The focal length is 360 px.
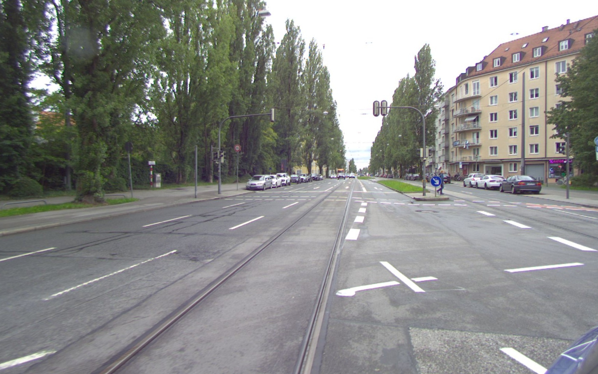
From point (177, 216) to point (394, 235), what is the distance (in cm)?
800

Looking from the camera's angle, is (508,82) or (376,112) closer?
(376,112)

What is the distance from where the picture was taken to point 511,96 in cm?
5930

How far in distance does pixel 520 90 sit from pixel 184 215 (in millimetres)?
61319

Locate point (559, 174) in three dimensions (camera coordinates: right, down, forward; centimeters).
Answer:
(3756, -181, 5461)

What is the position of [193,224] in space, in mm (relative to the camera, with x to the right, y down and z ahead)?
(-3144, 1082, 10643)

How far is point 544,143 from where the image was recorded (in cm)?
5567

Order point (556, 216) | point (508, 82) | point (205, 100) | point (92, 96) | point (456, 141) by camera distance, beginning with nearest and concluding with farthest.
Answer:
point (556, 216)
point (92, 96)
point (205, 100)
point (508, 82)
point (456, 141)

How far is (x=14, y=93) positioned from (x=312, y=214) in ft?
58.7

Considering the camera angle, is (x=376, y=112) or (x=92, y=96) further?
(x=376, y=112)

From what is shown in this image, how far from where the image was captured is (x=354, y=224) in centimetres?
1026

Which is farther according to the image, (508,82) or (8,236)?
(508,82)

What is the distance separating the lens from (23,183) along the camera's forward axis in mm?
19032

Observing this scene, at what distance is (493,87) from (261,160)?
40.8m

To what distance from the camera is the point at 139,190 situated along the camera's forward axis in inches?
1125

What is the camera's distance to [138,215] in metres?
13.5

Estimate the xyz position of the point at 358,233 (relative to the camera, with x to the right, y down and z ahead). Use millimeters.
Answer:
(1426, 1073, 8866)

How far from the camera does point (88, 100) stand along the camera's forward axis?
52.7 feet

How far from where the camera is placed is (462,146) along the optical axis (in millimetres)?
68713

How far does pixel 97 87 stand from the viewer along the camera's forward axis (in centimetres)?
1552

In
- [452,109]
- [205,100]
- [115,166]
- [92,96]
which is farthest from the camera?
[452,109]

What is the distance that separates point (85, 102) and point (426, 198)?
1744 centimetres

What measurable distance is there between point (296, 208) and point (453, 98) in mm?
69788
